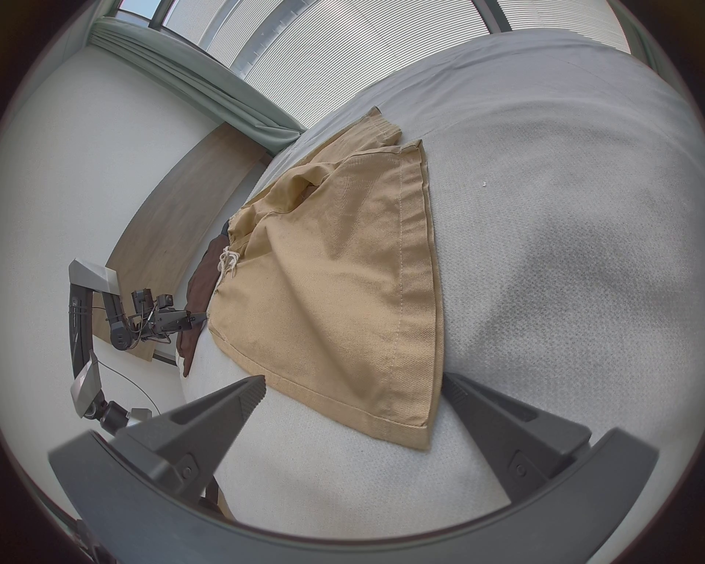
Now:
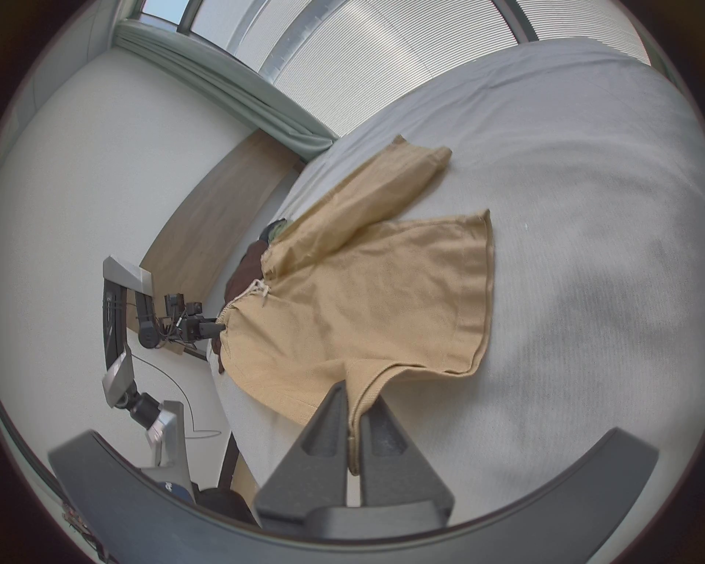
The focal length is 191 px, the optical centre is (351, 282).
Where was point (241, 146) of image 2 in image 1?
[206, 141]
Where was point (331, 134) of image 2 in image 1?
[298, 127]
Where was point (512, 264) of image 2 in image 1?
[468, 225]
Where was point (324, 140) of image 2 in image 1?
[291, 132]
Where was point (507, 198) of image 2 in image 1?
[462, 159]
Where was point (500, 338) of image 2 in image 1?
[457, 315]
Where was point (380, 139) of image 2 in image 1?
[342, 125]
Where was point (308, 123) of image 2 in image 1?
[275, 115]
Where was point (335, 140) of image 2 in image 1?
[302, 132]
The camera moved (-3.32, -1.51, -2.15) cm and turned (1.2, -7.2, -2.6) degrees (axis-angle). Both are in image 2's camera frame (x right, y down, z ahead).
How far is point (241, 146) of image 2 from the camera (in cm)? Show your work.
In image 1: (206, 141)
Lens distortion: too large to triangulate
Estimated depth ≈ 99.0 cm
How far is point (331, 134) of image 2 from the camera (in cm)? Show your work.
In image 1: (298, 127)
Lens distortion: too large to triangulate
Estimated depth ≈ 108.2 cm
